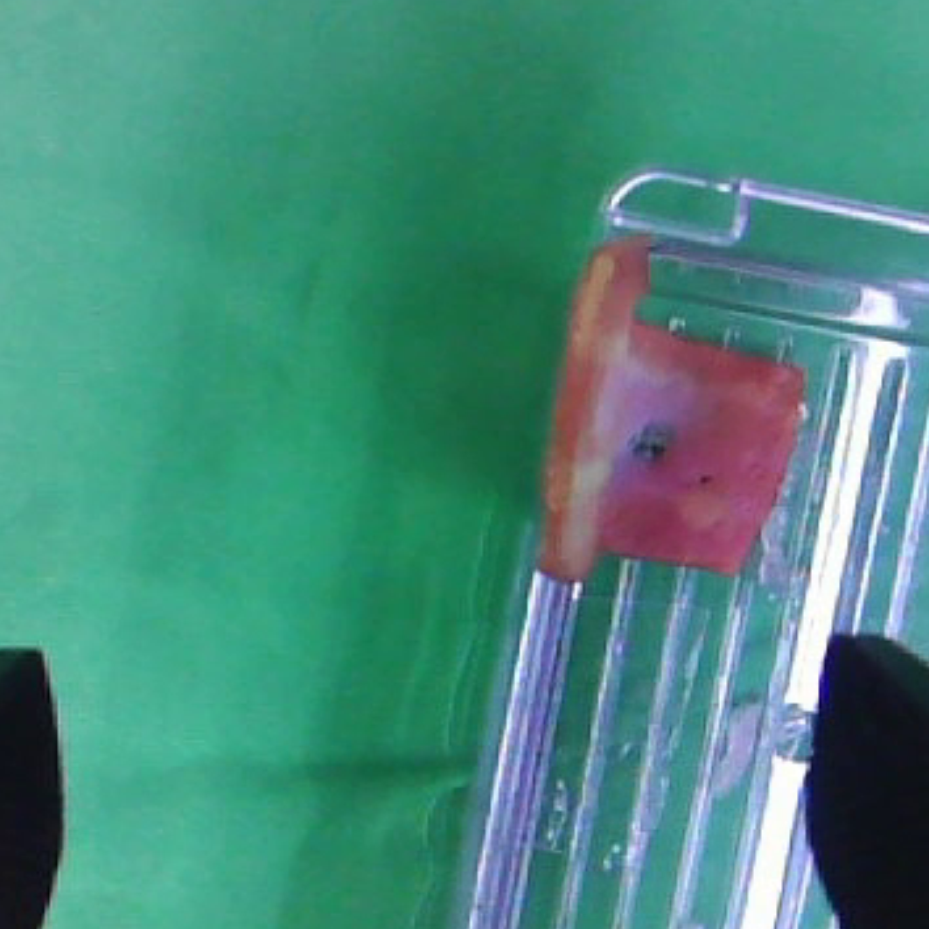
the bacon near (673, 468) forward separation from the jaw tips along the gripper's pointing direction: 121 mm
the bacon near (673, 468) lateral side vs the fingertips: right
